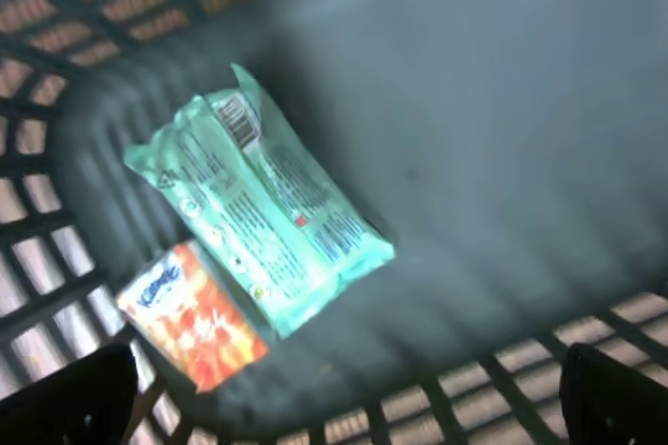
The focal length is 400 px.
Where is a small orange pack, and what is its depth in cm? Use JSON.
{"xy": [194, 323], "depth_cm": 21.1}
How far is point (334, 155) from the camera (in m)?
0.226
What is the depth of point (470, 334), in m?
0.247
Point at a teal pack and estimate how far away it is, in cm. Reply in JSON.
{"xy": [261, 199], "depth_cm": 20.5}
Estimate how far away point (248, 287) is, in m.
0.217
